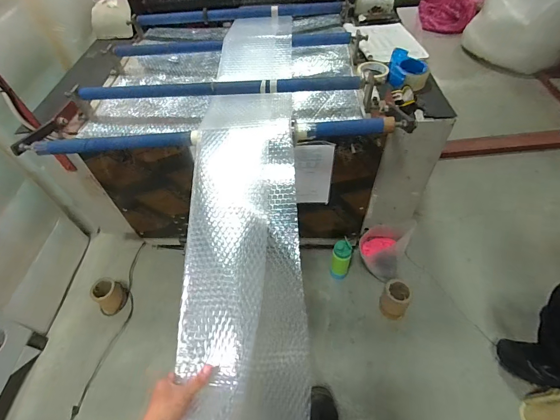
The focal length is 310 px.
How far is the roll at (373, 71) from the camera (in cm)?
100.7
